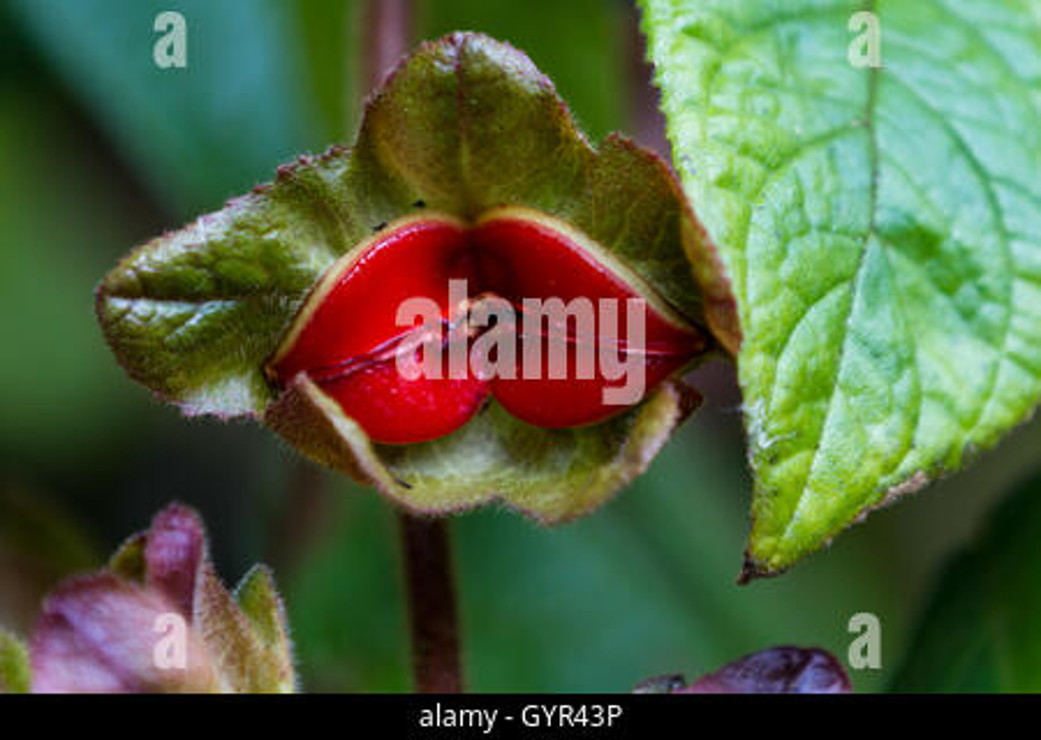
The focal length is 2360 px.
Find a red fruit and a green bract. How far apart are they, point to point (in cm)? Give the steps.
Red fruit: pixel (500, 274), depth: about 12.2 cm
Green bract: pixel (385, 179), depth: about 12.1 cm
Gap across the image: about 0.8 cm
Depth gap = 12.2 - 12.1 = 0.1 cm
Straight-line distance = sqrt(gap across the image^2 + depth gap^2) = sqrt(0.8^2 + 0.1^2) = 0.8 cm
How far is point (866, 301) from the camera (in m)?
0.118
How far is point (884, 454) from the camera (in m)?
0.116
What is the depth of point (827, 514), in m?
0.115
